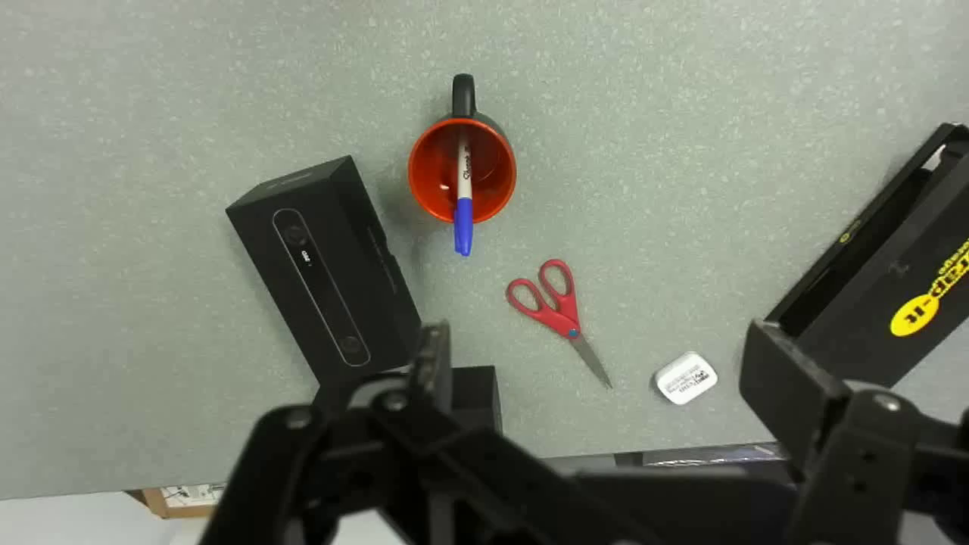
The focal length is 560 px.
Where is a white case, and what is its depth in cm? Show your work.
Position in the image: (684, 378)
Endpoints: (660, 394), (709, 363)
Size in pixels = sqrt((709 - 660)^2 + (394 - 363)^2) = 58 px
Actual size ≈ 6.4 cm
Depth = focal length * actual size / size in pixels = 560 * 6.4 / 58 = 61.8 cm
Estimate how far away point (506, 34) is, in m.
0.48
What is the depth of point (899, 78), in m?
0.49
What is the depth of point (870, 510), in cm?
7.8
